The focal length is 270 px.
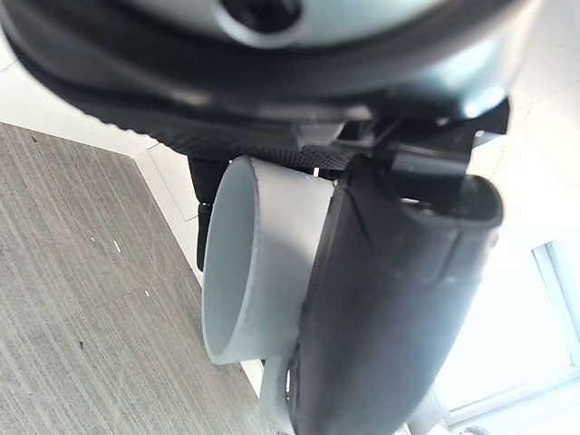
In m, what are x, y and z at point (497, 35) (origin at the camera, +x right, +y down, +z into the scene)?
(0.032, -0.032, 0.045)

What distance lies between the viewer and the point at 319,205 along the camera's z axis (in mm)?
102

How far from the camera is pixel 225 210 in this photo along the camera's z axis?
0.131 meters

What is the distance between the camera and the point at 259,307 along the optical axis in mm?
85

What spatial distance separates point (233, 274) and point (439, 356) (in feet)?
0.322

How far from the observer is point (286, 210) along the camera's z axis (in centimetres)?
9.2

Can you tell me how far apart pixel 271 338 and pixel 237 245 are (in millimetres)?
58

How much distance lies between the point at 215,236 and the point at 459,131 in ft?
0.368

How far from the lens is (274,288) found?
0.086 m

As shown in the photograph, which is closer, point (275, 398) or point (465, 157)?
point (465, 157)

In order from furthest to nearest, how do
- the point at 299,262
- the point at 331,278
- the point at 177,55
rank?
the point at 299,262
the point at 331,278
the point at 177,55

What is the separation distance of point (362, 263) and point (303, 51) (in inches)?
1.65

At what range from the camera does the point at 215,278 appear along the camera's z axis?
5.38 inches

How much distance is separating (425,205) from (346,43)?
3.2cm

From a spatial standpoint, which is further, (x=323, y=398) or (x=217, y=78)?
(x=323, y=398)

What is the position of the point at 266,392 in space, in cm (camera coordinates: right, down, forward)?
(-1.2, 5.6, 9.4)

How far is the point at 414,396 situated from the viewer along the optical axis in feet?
0.227

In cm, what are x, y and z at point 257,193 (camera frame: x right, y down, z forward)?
(-1.5, -1.2, 9.1)

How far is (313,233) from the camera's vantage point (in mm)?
94

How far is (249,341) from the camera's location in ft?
0.291

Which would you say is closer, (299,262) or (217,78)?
(217,78)

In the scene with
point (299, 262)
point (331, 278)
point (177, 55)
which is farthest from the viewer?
point (299, 262)

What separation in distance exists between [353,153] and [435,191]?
22mm
